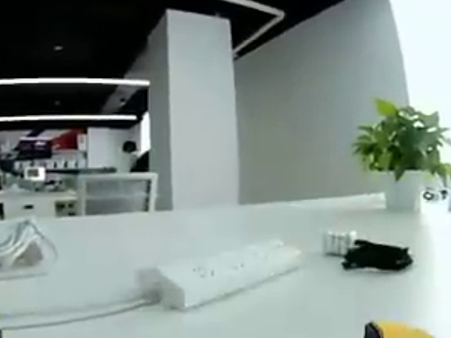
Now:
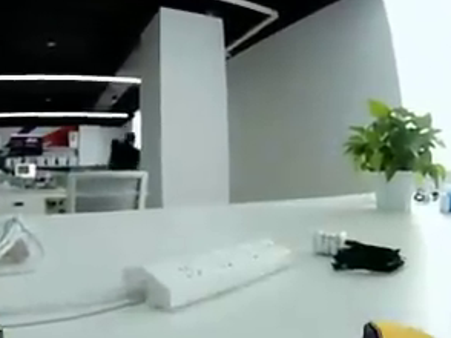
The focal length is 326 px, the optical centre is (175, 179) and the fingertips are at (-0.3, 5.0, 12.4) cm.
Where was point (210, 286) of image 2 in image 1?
[220, 287]
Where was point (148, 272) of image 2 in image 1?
[161, 273]
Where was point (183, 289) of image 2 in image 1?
[197, 289]
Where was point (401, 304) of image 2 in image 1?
[410, 304]
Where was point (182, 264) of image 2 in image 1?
[195, 265]
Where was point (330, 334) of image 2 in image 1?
[340, 332]
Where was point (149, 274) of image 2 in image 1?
[163, 275]
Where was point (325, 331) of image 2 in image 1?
[334, 332]
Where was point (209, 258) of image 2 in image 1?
[218, 260]
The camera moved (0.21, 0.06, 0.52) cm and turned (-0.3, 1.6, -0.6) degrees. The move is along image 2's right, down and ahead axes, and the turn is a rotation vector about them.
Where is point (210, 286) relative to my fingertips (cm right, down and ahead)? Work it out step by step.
In image 1: (220, 287)
Lens distortion: small
With the camera's turn undone = (220, 287) rotated by (0.3, -1.6, 0.6) degrees = (210, 285)
Shift in y = 285 - 286 = -1 px, too small to triangulate
Estimated depth ≈ 32.0 cm
Right of the camera ≈ 3.6 cm
Down from the camera ≈ 11.0 cm
Offset = (right, down, depth) - fingertips = (3.6, 11.0, 32.0) - (-0.3, 5.0, 12.4) = (3.9, 6.0, 19.6) cm
Would the fingertips close on that exact spot? no
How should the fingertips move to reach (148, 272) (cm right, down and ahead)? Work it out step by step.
In image 1: (161, 273)
Lens distortion: small
With the camera's turn undone = (161, 273) rotated by (0.3, -1.6, 0.6) degrees = (151, 271)
Shift in x = 151 - 148 = 3 px, too small to triangulate
Estimated depth ≈ 30.6 cm
Right of the camera ≈ -2.7 cm
Down from the camera ≈ 9.1 cm
Offset = (right, down, depth) - fingertips = (-2.7, 9.1, 30.6) - (-0.3, 5.0, 12.4) = (-2.4, 4.1, 18.2) cm
Would the fingertips close on that exact spot? no
